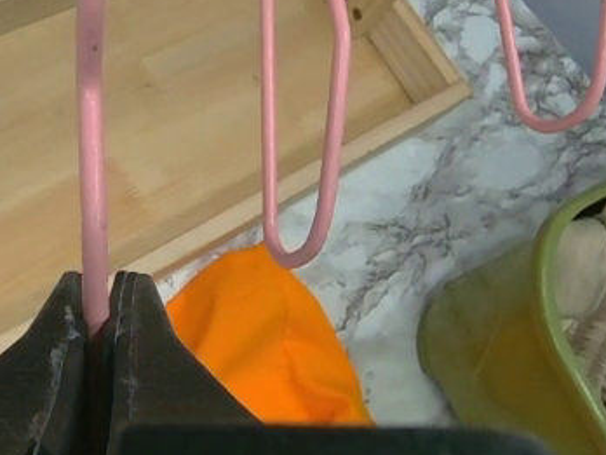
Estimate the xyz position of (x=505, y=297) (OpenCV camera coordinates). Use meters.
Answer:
(0.121, 0.042, 0.500)

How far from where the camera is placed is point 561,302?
492 millimetres

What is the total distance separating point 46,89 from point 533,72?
1.484 feet

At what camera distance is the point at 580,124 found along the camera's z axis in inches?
29.45

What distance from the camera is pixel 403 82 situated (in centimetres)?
66.5

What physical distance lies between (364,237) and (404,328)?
7.5 centimetres

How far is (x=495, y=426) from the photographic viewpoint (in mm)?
545

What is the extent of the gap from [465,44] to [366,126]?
148 mm

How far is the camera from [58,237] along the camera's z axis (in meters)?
0.510

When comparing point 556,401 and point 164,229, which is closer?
point 556,401

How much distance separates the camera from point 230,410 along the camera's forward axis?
79mm

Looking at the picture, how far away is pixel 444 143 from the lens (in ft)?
2.228

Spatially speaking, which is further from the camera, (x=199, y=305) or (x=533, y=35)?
(x=533, y=35)

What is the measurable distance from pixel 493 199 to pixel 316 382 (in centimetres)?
24.3

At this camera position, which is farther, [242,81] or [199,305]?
[242,81]

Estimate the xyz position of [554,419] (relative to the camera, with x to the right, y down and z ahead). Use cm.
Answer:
(14.3, 11.1, 48.3)

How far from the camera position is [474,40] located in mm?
728
